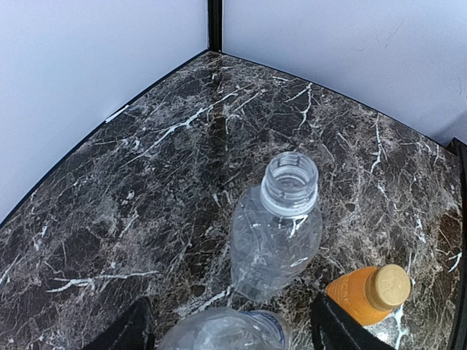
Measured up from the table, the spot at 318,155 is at 0 mm.
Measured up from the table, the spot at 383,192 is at 0 mm.
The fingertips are 198 mm off the table.
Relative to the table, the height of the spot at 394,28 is 183 mm.
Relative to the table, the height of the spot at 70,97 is 78 mm.
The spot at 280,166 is 204 mm above the table.
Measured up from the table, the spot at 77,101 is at 62 mm.
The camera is 304 mm above the table.
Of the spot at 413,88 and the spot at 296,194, the spot at 413,88 is lower.
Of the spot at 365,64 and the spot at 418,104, the spot at 418,104 is lower.
